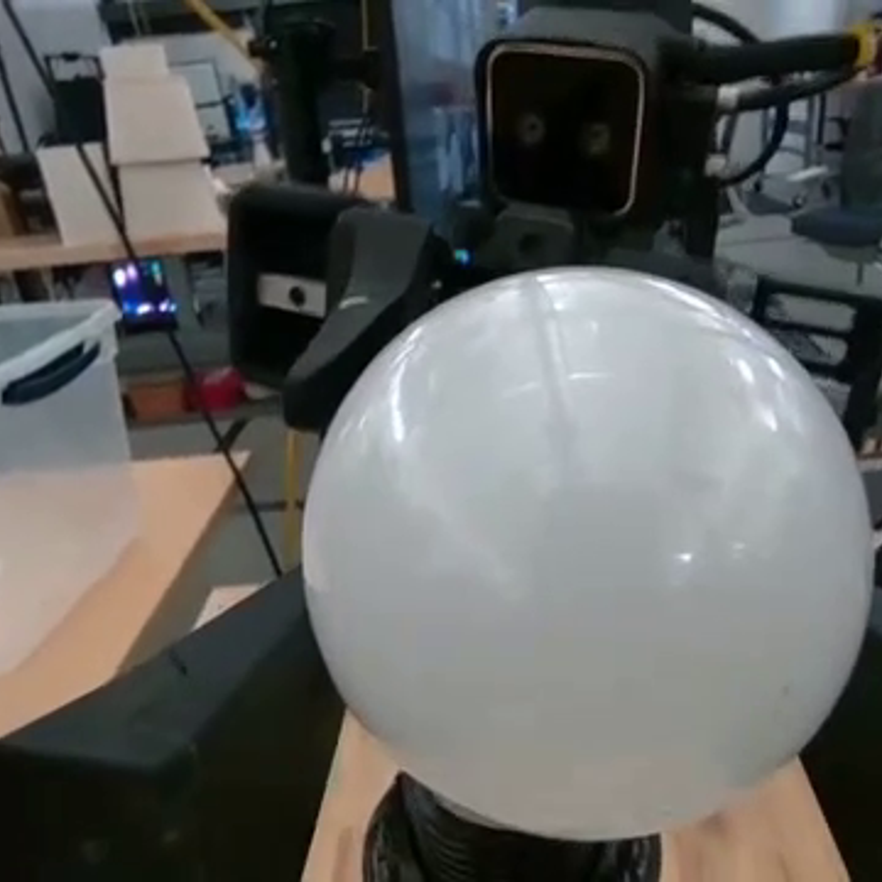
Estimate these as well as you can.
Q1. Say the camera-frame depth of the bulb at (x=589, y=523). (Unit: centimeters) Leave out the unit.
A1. 7.0

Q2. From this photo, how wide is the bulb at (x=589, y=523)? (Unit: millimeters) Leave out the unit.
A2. 56

